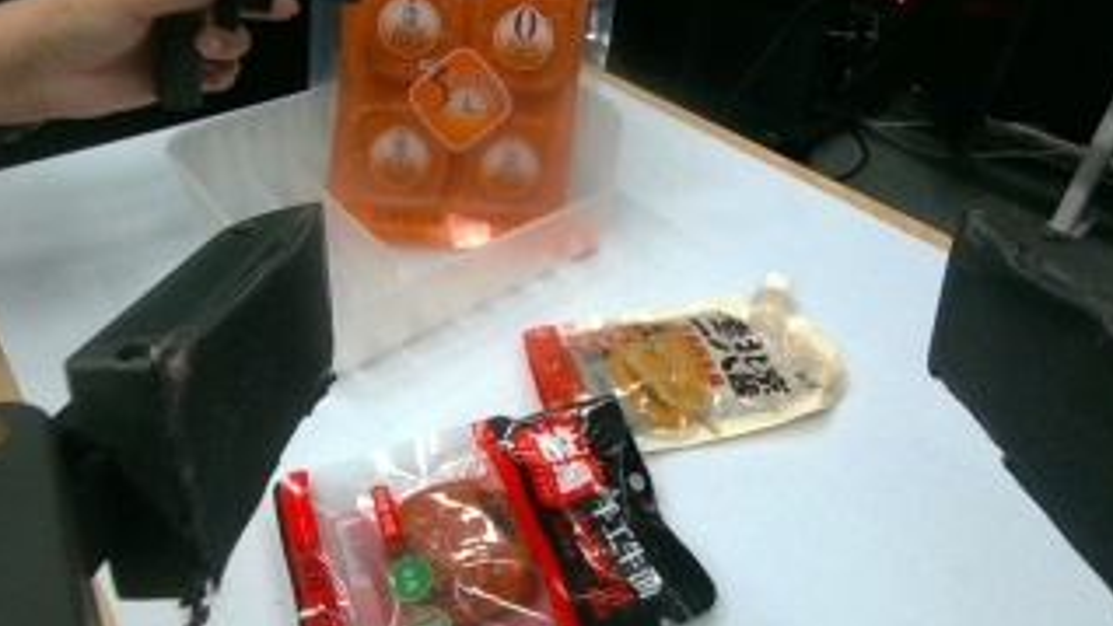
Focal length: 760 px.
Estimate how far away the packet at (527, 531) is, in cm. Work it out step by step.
Physical span ≈ 14.6 cm
Edges: (293, 569), (656, 511)
Span in pixels = √((656 - 293)² + (569 - 511)²) = 368 px
Depth = focal length × physical span / span in pixels = 760 × 14.6 / 368 = 30.2 cm
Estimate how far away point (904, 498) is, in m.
0.349
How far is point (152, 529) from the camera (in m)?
0.067
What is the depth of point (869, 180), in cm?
183.3
